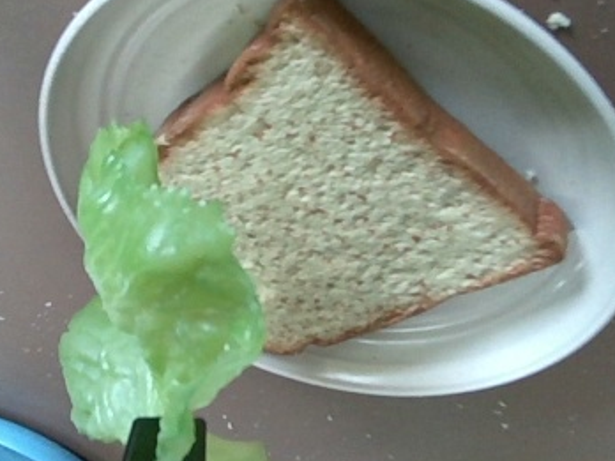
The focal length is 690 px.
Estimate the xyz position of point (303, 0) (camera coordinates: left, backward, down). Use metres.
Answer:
(0.001, -0.179, -0.060)

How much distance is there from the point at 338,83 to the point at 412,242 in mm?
63

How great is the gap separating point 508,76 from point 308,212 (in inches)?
2.92

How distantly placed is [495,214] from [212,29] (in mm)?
102

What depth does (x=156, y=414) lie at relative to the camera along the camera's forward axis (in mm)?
159

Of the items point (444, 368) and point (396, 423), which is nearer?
point (444, 368)

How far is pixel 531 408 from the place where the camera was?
0.318 m

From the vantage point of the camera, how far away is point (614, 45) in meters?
0.189

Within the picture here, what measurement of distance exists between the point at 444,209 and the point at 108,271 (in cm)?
10.7

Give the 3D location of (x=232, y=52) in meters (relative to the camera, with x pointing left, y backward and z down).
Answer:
(0.024, -0.213, -0.056)

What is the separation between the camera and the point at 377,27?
0.195 m

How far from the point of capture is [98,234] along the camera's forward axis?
153mm

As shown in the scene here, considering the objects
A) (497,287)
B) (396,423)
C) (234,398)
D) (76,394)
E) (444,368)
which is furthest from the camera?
(234,398)

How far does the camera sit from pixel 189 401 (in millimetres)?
160

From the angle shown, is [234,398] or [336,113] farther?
[234,398]

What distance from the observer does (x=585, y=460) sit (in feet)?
1.104

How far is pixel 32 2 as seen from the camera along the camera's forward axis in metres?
0.224

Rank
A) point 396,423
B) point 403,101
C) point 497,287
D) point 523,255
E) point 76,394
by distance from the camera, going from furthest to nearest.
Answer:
1. point 396,423
2. point 497,287
3. point 523,255
4. point 403,101
5. point 76,394

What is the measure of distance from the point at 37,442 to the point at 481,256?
41.7cm

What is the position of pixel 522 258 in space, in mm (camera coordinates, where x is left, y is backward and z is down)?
(-65, -221, 9)

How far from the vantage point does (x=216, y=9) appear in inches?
7.95

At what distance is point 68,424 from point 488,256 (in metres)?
0.387
